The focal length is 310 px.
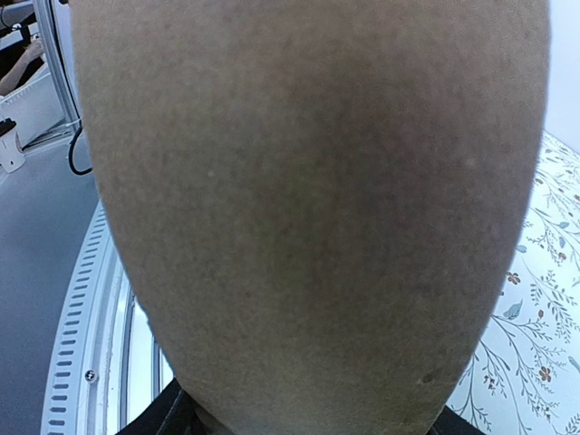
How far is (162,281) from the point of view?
54 millimetres

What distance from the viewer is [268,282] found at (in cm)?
5.0

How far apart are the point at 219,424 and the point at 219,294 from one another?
3.5 centimetres

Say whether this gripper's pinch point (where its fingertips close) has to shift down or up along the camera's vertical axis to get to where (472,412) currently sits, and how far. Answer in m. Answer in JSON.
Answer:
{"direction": "down", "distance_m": 0.088}

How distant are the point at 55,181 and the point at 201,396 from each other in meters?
0.561

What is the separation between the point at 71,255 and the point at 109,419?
215 millimetres

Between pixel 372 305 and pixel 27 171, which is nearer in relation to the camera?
pixel 372 305

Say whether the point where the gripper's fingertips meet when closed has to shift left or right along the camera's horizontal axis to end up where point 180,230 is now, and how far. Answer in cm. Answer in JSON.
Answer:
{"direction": "left", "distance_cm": 2.0}

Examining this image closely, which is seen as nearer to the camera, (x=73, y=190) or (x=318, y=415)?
(x=318, y=415)

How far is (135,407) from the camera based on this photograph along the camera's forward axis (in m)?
0.179

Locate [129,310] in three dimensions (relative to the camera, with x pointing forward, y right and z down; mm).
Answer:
(247, -148, 86)

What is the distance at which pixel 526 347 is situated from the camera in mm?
192

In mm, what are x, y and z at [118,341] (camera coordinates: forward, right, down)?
(222, -149, 108)

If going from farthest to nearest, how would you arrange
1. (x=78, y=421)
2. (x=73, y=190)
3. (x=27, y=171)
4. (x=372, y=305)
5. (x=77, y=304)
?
(x=27, y=171) > (x=73, y=190) > (x=77, y=304) > (x=78, y=421) > (x=372, y=305)

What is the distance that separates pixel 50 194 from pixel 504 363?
0.638 m

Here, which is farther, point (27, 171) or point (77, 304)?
point (27, 171)

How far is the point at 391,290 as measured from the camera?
0.155 feet

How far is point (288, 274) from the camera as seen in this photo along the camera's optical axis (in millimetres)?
49

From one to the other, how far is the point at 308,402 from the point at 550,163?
0.593 metres

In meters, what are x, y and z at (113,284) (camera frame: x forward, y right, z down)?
(0.270, -0.178, 0.068)

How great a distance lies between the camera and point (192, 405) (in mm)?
66

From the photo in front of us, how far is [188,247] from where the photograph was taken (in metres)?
0.051

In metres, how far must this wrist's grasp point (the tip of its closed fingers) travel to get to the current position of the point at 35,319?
0.307

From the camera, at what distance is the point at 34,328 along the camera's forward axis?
0.737 feet

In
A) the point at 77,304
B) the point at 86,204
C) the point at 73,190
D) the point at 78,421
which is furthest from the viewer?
the point at 73,190

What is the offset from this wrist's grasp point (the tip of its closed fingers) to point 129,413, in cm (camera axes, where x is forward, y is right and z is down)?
(8.1, -12.1, 9.4)
